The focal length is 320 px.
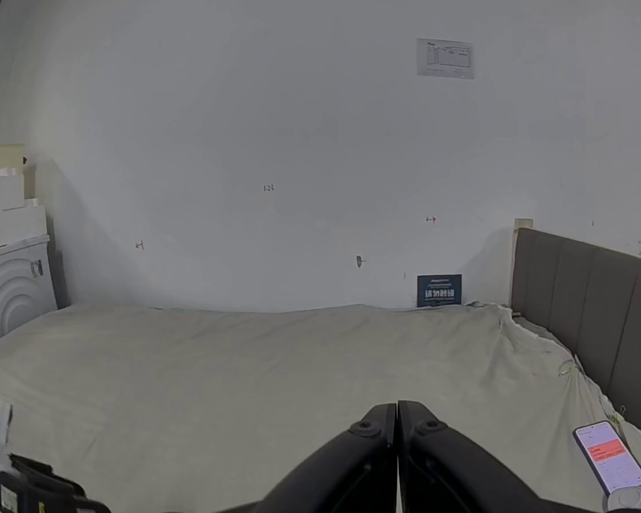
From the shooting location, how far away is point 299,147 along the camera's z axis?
118.8cm

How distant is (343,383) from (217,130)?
1055 millimetres

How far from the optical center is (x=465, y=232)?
1143 millimetres

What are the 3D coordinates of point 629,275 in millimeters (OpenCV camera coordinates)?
(586, 33, 421)

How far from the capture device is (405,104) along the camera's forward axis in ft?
3.598

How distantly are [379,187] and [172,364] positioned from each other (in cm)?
90.1

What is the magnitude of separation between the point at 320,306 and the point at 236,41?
3.766 feet

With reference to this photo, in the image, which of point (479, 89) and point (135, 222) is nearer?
point (479, 89)

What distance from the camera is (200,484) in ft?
1.402

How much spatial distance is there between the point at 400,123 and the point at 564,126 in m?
0.699

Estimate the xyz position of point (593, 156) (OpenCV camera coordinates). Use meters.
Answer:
(1.122, -0.450, 0.983)

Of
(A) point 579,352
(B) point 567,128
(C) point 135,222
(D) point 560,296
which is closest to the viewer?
(A) point 579,352

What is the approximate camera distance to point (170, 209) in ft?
4.310

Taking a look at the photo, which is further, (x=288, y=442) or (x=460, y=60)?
(x=460, y=60)

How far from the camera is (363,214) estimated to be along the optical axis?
1.193 m

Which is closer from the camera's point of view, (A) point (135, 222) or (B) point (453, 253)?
(B) point (453, 253)

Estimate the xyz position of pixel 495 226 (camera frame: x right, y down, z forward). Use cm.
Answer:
(67.1, -12.1, 111.7)

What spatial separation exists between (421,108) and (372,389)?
986mm

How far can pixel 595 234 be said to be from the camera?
1039 millimetres

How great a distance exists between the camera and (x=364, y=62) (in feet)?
3.587

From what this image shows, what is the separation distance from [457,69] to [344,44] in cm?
44.8

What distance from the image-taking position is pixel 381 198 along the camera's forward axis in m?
1.174

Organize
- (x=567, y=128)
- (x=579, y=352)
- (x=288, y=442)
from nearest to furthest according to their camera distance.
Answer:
(x=288, y=442) < (x=579, y=352) < (x=567, y=128)
